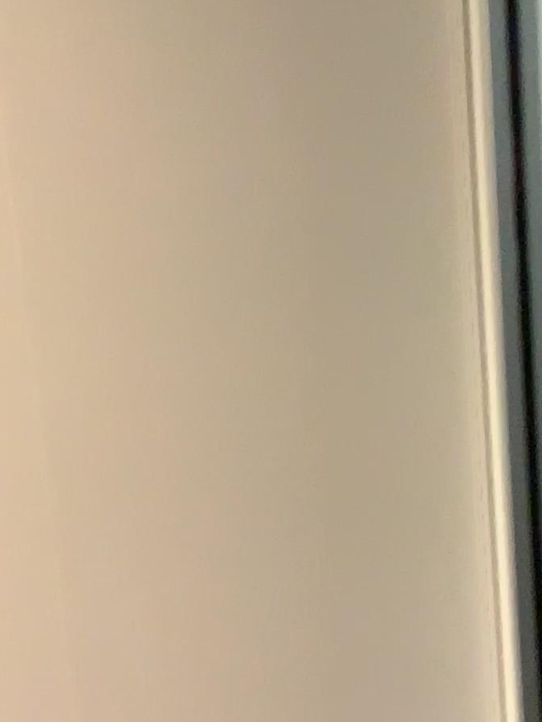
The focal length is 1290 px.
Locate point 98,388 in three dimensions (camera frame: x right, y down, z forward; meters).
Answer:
(-0.27, 0.04, 2.10)

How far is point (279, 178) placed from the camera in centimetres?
207

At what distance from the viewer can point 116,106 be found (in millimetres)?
2032

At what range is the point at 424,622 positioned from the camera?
87.3 inches

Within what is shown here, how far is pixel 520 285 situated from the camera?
2061 millimetres

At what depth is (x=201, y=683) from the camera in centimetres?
220

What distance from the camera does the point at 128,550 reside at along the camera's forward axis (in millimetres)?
2145

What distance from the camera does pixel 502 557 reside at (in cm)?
220

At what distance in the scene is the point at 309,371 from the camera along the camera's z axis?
6.98 feet

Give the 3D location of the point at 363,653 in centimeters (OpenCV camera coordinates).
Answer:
(16, 51, 222)

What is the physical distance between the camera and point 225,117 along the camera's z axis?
6.72 ft

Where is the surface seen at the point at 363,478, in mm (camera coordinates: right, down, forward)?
(156, 199, 2167)
